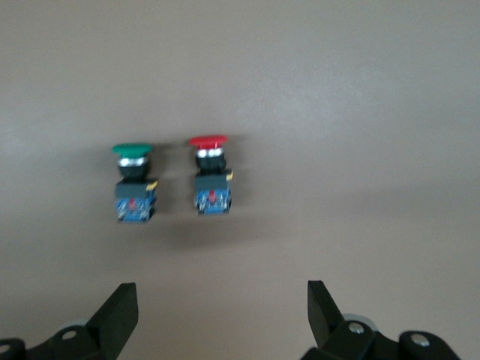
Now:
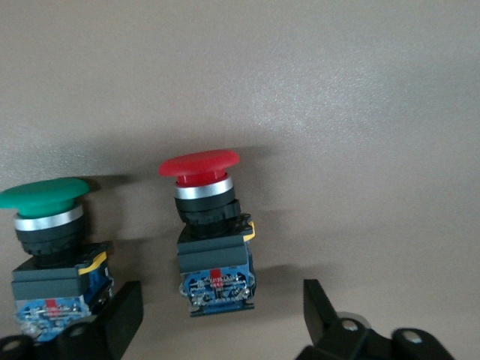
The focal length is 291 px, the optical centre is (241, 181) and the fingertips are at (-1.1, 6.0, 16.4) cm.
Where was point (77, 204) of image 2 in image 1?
[146, 156]
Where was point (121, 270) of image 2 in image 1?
[162, 194]
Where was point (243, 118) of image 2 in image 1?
[231, 120]
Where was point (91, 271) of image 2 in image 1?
[150, 190]
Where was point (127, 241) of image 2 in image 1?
[166, 179]
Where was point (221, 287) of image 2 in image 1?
[214, 199]
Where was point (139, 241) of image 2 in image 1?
[173, 179]
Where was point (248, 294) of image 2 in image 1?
[227, 204]
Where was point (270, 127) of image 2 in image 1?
[245, 125]
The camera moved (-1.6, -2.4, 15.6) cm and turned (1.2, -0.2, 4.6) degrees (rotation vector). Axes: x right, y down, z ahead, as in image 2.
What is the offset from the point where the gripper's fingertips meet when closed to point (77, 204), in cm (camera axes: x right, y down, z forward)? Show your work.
In image 1: (146, 156)
Lens distortion: small
Without the rotation = (146, 156) rotated by (-1.2, 0.2, -4.6) degrees = (146, 170)
Parallax in x = 146 - 77 = 69 px
Pixels from centre = 146 - 241 = -95 px
Depth = (focal length * move right - pixels from centre * move ahead) / parallax = (291 * (-1.6) - (-95) * 15.6) / 69 = (-465.6 - (-1482)) / 69 = 1016.4 / 69 = 14.7 cm
Right of the camera = (x - centre x) * depth / focal length = (77 - 241) * 14.7 / 291 = -8.3 cm
Down from the camera = (y - centre y) * depth / focal length = (204 - 181) * 14.7 / 291 = 1.2 cm
From the fingertips = (right, down, depth) - fingertips = (-8.3, 1.2, 14.7) - (-1.1, 6.0, 16.4) = (-7.2, -4.8, -1.7) cm
Would closing now pinch that exact spot? no
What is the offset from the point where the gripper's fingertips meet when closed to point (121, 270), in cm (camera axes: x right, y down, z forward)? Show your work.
In image 1: (162, 194)
Lens distortion: small
Without the rotation = (162, 194) rotated by (-1.2, 0.2, -4.6) degrees = (165, 206)
Parallax in y = 206 - 270 = -64 px
Pixels from centre = 206 - 181 = 25 px
Depth = (focal length * move down - pixels from centre * move ahead) / parallax = (291 * (-2.4) - 25 * 15.6) / (-64) = (-698.4 - 390) / (-64) = -1088.4 / (-64) = 17.0 cm
Right of the camera = (x - centre x) * depth / focal length = (121 - 241) * 17.0 / 291 = -7.0 cm
Down from the camera = (y - centre y) * depth / focal length = (270 - 181) * 17.0 / 291 = 5.2 cm
From the fingertips = (right, down, depth) - fingertips = (-7.0, 5.2, 17.0) - (-1.1, 6.0, 16.4) = (-5.9, -0.8, 0.6) cm
Would closing now pinch that exact spot? no
